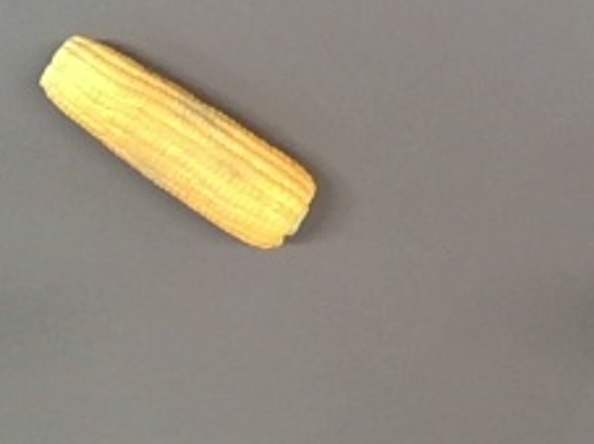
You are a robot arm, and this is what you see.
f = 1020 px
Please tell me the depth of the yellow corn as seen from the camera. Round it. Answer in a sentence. It's roughly 52 centimetres from the lens.
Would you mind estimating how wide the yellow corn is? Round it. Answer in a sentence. That'd be about 5 centimetres.
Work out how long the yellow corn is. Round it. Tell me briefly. Probably 15 centimetres.
